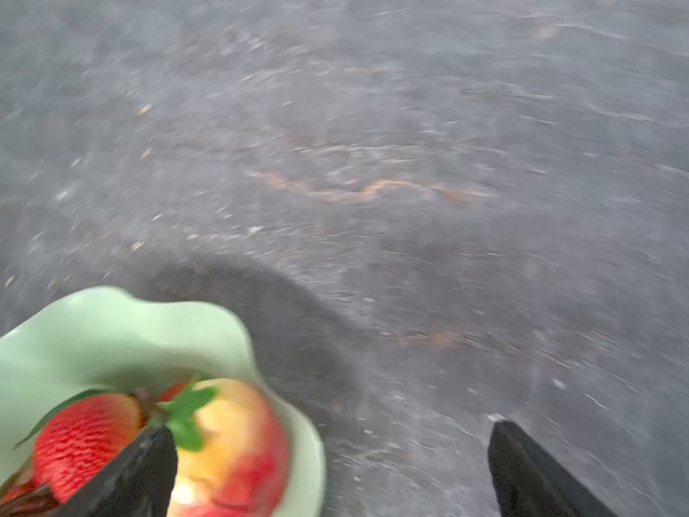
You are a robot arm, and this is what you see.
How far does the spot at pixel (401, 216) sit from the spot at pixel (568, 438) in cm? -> 17.2 cm.
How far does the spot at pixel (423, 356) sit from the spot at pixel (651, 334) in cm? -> 15.5 cm.
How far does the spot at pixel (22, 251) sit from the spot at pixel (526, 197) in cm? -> 38.8 cm.
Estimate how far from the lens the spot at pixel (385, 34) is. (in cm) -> 31.5 cm.
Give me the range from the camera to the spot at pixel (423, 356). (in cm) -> 24.8 cm.
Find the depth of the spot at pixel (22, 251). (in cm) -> 26.7 cm.
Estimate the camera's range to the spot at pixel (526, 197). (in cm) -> 27.6 cm.
